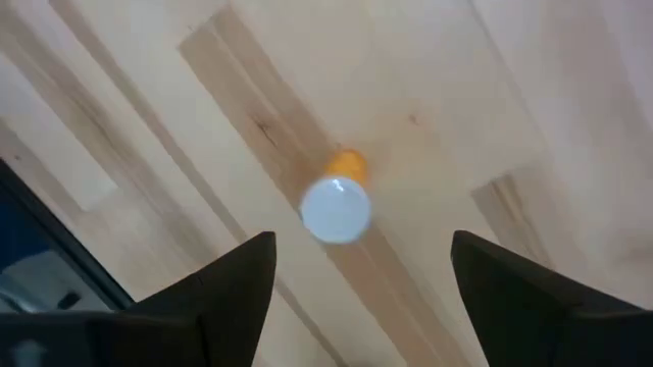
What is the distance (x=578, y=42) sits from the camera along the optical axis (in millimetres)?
153

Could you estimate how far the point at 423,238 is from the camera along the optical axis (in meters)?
0.194

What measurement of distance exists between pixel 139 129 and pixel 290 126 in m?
0.091

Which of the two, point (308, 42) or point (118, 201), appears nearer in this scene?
point (308, 42)

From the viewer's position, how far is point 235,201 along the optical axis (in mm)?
201

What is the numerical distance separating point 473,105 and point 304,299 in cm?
15.6

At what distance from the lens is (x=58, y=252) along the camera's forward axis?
0.731ft

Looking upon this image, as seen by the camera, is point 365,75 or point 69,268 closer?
point 365,75

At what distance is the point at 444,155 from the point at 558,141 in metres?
0.057

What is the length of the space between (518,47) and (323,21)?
0.095m

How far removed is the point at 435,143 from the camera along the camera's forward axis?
176 millimetres

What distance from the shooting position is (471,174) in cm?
17.9

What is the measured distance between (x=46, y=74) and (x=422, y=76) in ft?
0.698

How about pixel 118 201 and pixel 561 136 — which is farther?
pixel 118 201

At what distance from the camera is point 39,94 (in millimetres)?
193

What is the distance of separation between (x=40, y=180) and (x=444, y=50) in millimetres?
258

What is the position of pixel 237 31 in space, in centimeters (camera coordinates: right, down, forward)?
(-4.6, -7.9, 16.9)

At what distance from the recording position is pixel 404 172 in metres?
0.183

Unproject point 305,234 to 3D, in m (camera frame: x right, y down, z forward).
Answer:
(-0.013, 0.031, 0.203)

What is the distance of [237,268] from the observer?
3.01 inches

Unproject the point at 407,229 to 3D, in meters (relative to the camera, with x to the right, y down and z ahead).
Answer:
(0.047, 0.027, 0.194)
